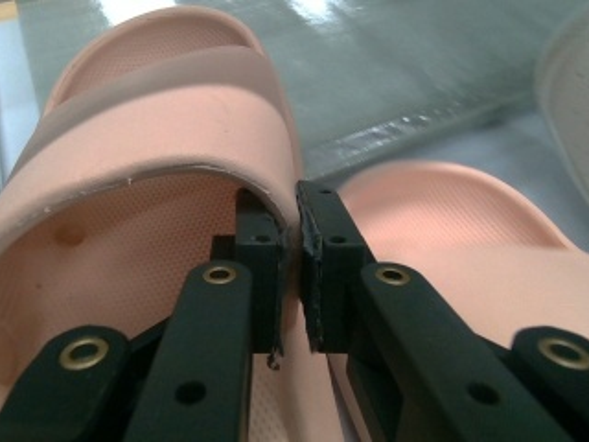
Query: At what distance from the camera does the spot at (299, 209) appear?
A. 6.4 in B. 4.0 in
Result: B
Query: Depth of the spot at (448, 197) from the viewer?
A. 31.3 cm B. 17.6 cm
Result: B
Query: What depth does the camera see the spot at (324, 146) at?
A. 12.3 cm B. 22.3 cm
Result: B
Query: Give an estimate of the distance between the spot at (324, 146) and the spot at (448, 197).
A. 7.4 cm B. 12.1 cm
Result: A
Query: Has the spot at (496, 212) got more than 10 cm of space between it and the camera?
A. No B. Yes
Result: B
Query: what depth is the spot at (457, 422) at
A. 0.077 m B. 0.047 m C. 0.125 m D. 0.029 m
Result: B
